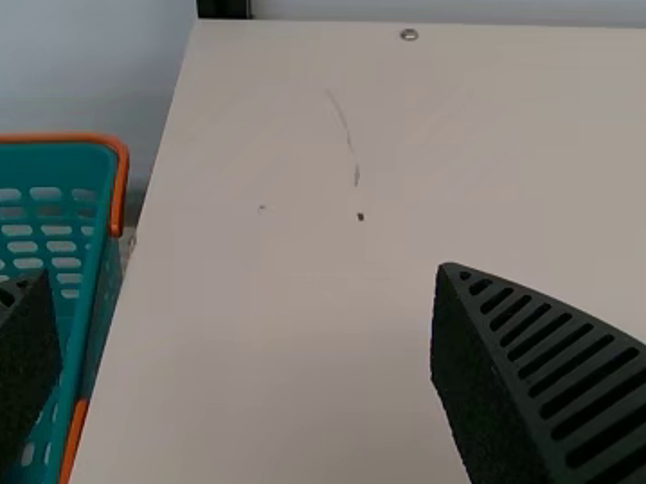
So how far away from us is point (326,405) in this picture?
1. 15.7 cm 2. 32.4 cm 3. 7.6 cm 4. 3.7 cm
2
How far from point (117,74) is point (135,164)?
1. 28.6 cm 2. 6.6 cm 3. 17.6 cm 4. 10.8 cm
4
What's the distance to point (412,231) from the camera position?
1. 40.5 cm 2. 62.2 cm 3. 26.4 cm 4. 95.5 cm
1
